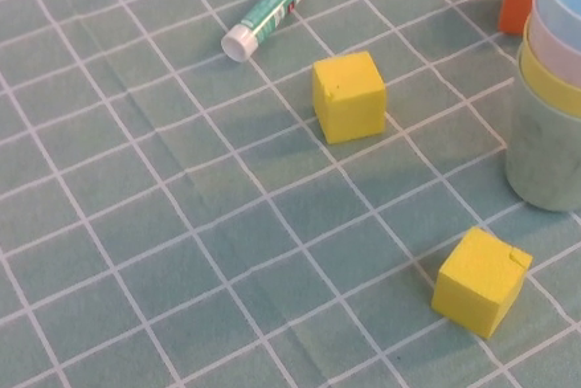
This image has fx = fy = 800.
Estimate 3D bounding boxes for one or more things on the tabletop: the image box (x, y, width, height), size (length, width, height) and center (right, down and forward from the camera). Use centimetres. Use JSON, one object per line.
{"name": "yellow cube", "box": [431, 228, 101, 111], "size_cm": [3.8, 3.7, 3.6], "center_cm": [9.8, 4.9, 40.5]}
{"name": "yellow cube", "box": [312, 52, 74, 92], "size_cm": [3.9, 3.4, 3.8], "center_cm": [3.4, -5.2, 48.9]}

